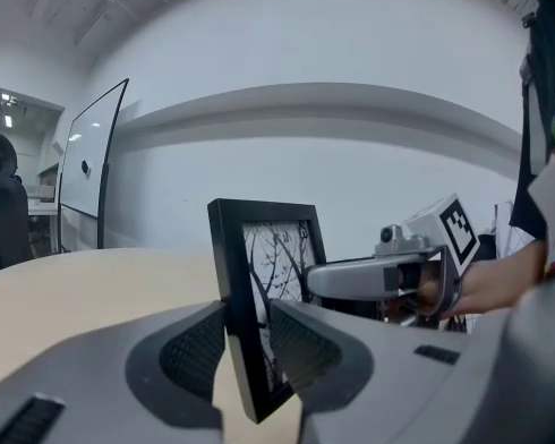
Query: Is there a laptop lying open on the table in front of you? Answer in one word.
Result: No
Query: Could you estimate how far point <235, 347> is from the camera? (Unit: cm) Tell me briefly.
Result: Point <235, 347> appears at a camera distance of 10.2 centimetres.
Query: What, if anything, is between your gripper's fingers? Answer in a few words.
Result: A black picture frame
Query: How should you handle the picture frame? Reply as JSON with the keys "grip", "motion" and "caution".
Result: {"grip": "hold it by the frame's edges with gentle, steady force", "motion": "move slowly and keep it upright", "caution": "avoid pressing on the picture face or dropping it"}
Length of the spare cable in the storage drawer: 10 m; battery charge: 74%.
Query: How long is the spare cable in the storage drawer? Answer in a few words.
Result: 10 m
